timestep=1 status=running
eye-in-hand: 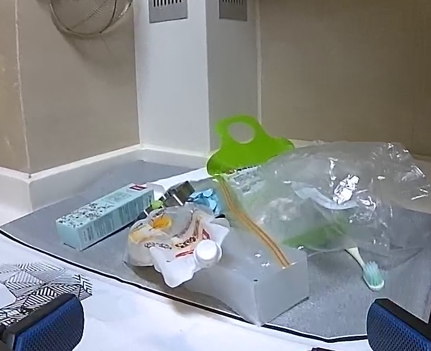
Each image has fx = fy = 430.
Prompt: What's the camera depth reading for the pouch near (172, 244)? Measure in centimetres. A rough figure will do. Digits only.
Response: 33

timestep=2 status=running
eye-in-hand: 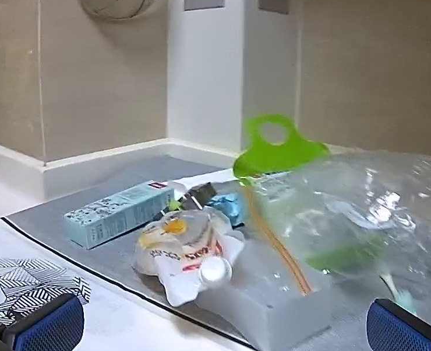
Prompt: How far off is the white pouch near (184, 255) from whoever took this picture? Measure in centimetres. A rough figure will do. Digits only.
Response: 29

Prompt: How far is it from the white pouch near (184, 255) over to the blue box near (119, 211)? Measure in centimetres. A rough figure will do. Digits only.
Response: 17

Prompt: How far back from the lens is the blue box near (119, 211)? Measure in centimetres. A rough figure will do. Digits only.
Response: 44

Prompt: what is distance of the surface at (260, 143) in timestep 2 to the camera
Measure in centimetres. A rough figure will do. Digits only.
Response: 48

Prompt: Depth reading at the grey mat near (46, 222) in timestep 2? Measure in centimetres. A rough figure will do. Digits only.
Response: 45

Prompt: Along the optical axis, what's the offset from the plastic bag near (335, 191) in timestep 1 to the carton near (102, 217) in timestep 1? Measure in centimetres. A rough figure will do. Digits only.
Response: 10

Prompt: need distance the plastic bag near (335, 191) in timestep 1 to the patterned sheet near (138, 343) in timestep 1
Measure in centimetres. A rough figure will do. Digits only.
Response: 21

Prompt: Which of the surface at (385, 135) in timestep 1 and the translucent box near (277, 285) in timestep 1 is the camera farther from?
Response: surface at (385, 135) in timestep 1

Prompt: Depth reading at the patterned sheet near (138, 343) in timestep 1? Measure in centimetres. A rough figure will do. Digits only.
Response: 28

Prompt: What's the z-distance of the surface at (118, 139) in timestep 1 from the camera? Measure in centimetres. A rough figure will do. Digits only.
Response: 69

